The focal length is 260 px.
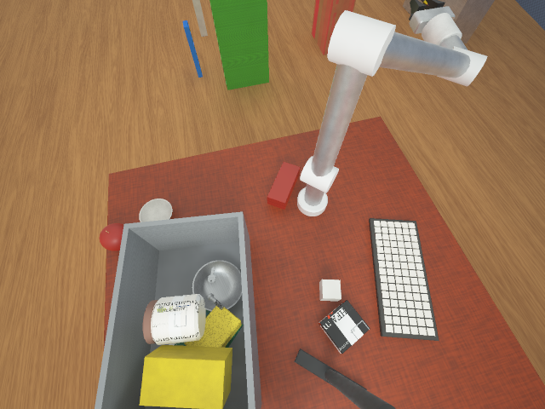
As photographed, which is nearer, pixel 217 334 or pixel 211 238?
pixel 217 334

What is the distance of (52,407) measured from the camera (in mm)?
1157

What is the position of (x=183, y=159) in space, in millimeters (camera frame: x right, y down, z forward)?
(-293, -147, 856)

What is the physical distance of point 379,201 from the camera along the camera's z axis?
77.8 cm

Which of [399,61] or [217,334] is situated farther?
[217,334]

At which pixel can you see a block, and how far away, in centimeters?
[329,290], 62.2 centimeters

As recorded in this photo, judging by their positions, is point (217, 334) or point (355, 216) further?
point (355, 216)

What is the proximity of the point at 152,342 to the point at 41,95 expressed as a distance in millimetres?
2516

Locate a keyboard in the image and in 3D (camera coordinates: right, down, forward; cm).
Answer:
[401, 280], at (32.6, 19.2, 65.7)

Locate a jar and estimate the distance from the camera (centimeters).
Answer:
(174, 319), 48.4 centimeters

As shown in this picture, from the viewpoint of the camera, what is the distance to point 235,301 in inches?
24.83

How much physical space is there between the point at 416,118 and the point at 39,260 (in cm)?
258.7

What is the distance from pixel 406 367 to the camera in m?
0.587

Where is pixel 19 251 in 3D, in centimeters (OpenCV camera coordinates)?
(-144.4, 26.9, 148.4)

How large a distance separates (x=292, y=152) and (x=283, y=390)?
2.132 ft

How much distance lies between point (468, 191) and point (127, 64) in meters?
2.773

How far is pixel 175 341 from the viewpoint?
49.2cm

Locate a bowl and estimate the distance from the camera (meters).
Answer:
(156, 210), 0.768 meters

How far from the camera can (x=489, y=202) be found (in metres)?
1.591

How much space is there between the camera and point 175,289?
0.667m

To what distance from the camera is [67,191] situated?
1.661m
